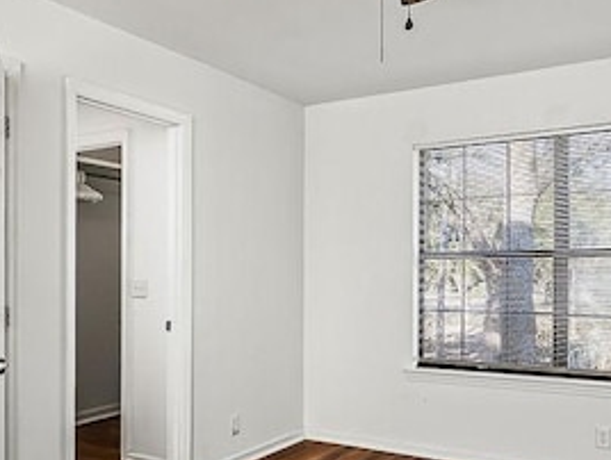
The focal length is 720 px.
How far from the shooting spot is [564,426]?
4.26m

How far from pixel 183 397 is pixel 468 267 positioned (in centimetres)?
198

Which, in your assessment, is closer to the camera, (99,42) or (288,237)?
(99,42)

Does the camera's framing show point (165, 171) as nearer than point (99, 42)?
No

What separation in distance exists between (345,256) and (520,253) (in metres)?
1.18

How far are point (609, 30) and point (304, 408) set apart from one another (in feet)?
10.1

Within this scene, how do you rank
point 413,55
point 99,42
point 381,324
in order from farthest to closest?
point 381,324, point 413,55, point 99,42

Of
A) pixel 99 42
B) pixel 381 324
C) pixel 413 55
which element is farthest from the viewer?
pixel 381 324

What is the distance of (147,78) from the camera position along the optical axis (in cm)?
380

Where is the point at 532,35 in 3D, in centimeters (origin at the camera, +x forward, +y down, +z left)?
(382, -99, -115)

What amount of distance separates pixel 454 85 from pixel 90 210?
3094 millimetres

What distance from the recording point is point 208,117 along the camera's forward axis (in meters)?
4.28

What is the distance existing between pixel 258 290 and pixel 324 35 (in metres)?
1.72

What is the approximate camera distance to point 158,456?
439 centimetres

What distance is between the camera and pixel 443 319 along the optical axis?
4753mm

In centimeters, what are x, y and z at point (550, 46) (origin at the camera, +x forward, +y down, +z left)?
(402, -98, -131)

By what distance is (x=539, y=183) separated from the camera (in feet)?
14.7

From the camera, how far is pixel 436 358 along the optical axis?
188 inches

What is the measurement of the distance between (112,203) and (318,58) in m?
2.72

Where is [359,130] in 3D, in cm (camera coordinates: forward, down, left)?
(508, -68, -36)

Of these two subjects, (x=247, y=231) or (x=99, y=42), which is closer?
(x=99, y=42)

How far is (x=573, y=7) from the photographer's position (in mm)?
3451

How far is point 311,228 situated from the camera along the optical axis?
5211 millimetres
